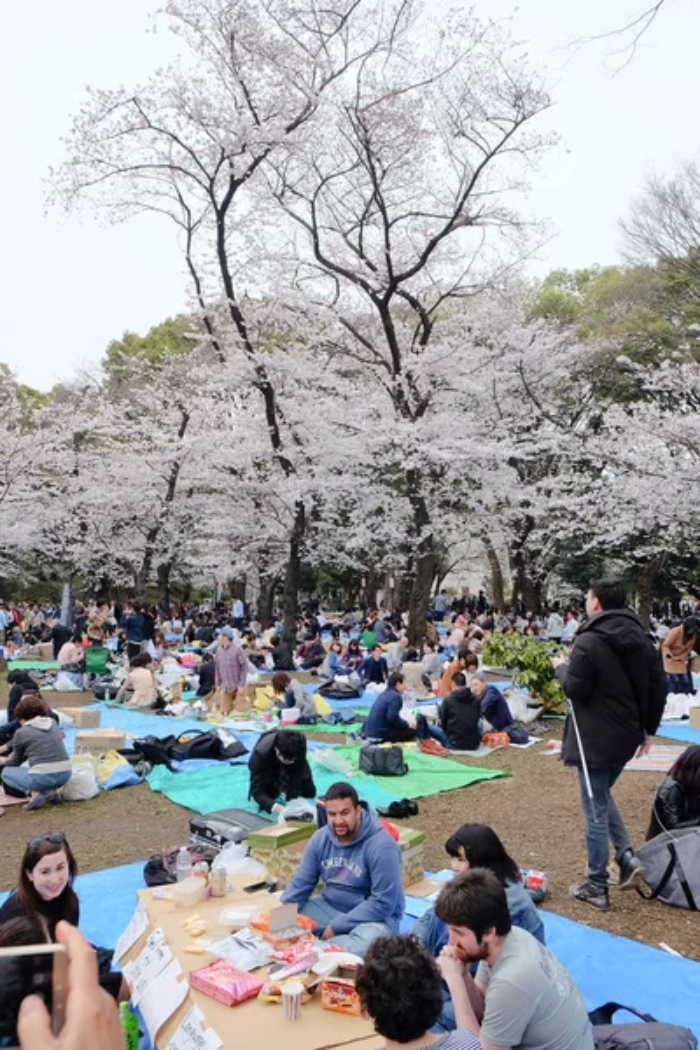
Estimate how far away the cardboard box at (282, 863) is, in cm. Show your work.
Edges: (250, 849), (304, 849)
True span across the line of sight ~ 30.1 cm
Span in pixels = 304 - 250 = 54 px
Focal length ~ 810 px
Depth = focal length * true span / span in pixels = 810 * 30.1 / 54 = 451.5 cm
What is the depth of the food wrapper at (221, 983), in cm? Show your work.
Edges: (193, 970), (255, 997)
True span across the line of sight ~ 22.8 cm
Span in pixels = sqrt((255 - 193)**2 + (997 - 970)**2) = 68 px
Depth = focal length * true span / span in pixels = 810 * 22.8 / 68 = 271.6 cm
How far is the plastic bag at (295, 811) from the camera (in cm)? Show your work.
Edges: (273, 809), (316, 809)
True span across the line of sight ~ 28.5 cm
Span in pixels = 316 - 273 = 43 px
Depth = focal length * true span / span in pixels = 810 * 28.5 / 43 = 536.9 cm
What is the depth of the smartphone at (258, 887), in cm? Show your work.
Edges: (243, 887), (277, 886)
True span across the line of sight ~ 16.5 cm
Span in pixels = sqrt((277 - 243)**2 + (887 - 886)**2) = 34 px
Depth = focal length * true span / span in pixels = 810 * 16.5 / 34 = 393.1 cm
